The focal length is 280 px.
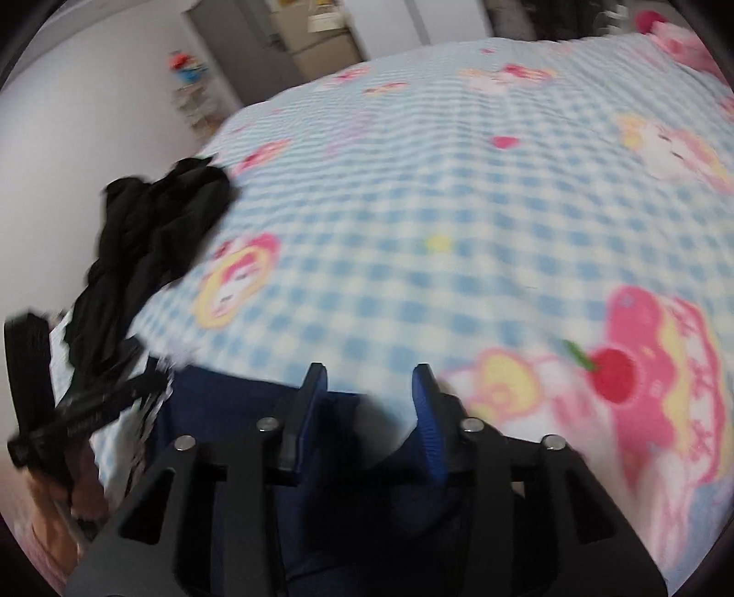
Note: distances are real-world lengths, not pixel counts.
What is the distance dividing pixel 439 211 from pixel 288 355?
15.0 cm

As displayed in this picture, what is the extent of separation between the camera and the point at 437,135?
11.15 inches

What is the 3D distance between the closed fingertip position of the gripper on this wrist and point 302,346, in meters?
0.059

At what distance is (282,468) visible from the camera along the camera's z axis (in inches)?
2.51

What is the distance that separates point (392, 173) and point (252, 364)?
216 millimetres

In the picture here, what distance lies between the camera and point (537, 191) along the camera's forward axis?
7.11 inches

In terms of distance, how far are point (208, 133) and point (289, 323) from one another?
8.907 feet

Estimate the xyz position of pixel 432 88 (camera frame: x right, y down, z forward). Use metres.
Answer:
(0.124, -0.386, 0.401)

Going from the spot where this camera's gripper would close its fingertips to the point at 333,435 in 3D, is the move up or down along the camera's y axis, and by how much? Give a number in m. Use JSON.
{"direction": "down", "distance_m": 0.029}

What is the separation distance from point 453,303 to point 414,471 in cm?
9.2

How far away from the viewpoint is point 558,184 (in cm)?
17.8

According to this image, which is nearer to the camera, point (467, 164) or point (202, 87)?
point (467, 164)

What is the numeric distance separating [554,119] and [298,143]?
0.425 m

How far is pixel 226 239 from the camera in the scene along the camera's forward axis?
0.316m

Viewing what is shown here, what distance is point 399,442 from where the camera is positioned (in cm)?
11.9

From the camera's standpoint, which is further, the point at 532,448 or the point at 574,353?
the point at 574,353

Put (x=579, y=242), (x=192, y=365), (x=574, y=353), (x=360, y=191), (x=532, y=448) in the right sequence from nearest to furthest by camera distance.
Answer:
(x=532, y=448) → (x=574, y=353) → (x=579, y=242) → (x=192, y=365) → (x=360, y=191)

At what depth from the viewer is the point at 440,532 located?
0.277ft

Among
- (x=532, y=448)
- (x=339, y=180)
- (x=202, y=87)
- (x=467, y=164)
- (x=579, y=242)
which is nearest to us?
(x=532, y=448)

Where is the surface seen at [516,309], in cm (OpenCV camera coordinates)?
(8.2, 0.6, 13.7)

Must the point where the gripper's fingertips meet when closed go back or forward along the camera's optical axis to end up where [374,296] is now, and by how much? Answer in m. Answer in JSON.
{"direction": "forward", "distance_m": 0.049}

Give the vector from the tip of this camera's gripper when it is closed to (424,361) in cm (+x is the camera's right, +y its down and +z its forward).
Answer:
(2.9, -0.5, 1.1)

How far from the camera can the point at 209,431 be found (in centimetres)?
14.8

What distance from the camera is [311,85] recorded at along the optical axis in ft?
2.832

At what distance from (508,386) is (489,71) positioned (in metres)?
0.596

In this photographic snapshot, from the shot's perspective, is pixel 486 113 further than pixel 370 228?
Yes

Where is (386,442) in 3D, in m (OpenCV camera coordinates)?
(0.010, 0.068, 0.121)
